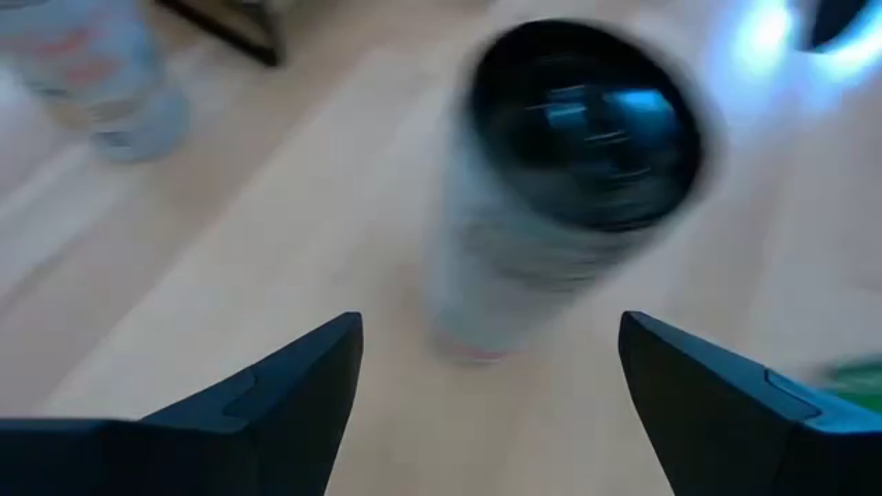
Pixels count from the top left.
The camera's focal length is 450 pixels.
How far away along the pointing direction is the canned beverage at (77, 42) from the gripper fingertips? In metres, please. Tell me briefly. About 0.101 meters, forward only.
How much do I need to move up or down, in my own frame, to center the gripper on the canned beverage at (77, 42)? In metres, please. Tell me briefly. Target offset 0.075 meters up.
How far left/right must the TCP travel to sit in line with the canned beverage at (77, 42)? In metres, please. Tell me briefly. Close to 0.160 meters left.
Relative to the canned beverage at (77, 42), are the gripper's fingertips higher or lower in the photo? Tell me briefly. The gripper's fingertips are lower in the photo.
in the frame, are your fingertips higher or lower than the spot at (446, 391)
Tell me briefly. The fingertips are higher in the frame.
